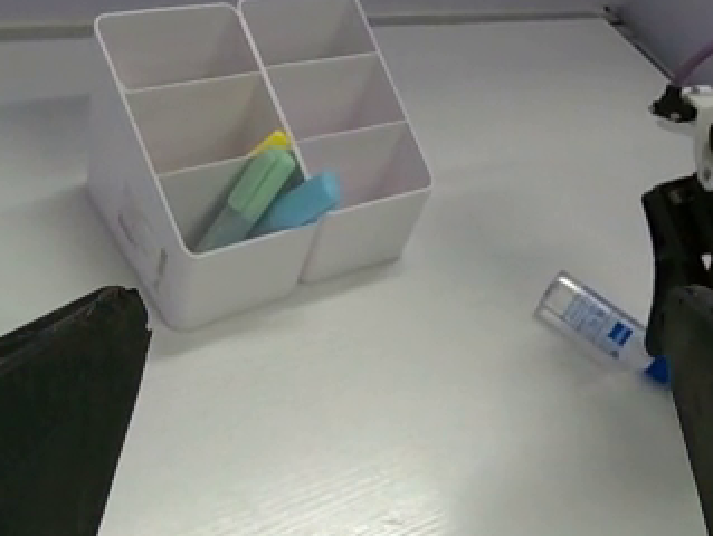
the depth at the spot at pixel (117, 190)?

55.8cm

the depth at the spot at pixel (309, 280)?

59.9cm

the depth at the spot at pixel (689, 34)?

99.4cm

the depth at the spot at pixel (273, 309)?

58.1cm

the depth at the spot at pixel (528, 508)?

52.5cm

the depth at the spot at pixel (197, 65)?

58.8cm

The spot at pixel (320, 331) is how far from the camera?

57.9cm

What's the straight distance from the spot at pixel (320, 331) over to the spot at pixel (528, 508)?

17.1cm

